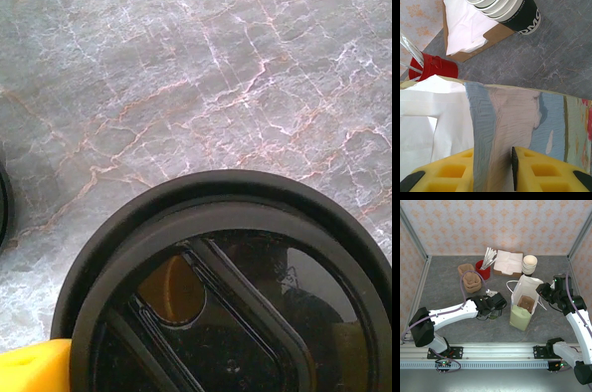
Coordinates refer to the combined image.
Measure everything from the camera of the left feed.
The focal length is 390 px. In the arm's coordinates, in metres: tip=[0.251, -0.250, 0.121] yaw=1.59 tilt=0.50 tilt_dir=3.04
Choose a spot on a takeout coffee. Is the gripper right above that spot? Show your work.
Takeout coffee: pixel (231, 333)
Spot straight below the gripper: (230, 358)
Error right in the picture ≈ 0.001 m
Error up in the picture ≈ 0.006 m
Picture right, in the arm's axes = (cos(yaw), sin(yaw)) = (cos(1.59), sin(1.59)) = (-0.019, 1.000)
Picture up, in the arm's axes = (-sin(yaw), cos(yaw)) = (-1.000, -0.019)
Move = error right · picture right + error up · picture up = 0.001 · (-0.019, 1.000) + 0.006 · (-1.000, -0.019) = (-0.006, 0.001) m
Target = tip + move = (0.251, -0.250) + (-0.006, 0.001) = (0.245, -0.249) m
Distance to move = √((-0.006)² + 0.001²) = 0.006 m
Lined up (within 0.02 m)? 0.006 < 0.02, so yes
